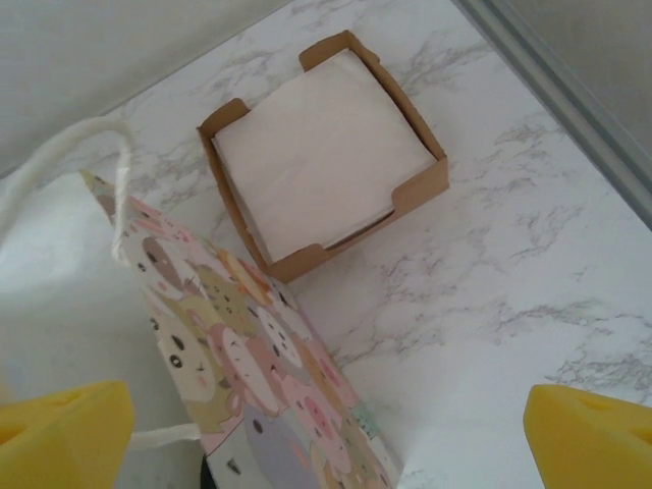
Is the brown cardboard carrier positioned on the right or on the left of the white napkin at (318,158), as seen in the image?
A. left B. right
B
Would a 40 centimetres gap between the fingers be wide enough for the white napkin at (318,158)?
A. No B. Yes
B
